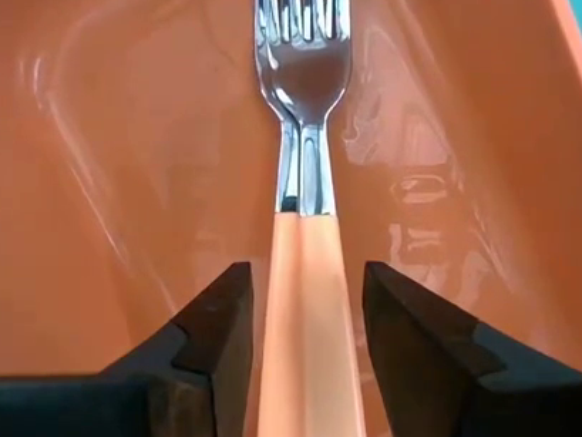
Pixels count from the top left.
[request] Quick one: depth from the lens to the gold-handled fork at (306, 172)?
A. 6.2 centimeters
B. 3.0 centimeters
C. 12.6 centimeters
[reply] C.
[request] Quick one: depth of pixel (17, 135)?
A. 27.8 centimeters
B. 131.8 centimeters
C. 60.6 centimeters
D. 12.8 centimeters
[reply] D.
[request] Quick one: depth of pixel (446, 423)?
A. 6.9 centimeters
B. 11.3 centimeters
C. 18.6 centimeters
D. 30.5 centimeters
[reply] A.
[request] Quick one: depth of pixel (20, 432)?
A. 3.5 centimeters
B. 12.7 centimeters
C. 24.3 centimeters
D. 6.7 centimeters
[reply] A.
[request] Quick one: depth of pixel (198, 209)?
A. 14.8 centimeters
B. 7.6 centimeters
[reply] A.
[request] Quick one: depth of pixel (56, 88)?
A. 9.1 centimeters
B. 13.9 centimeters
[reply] B.
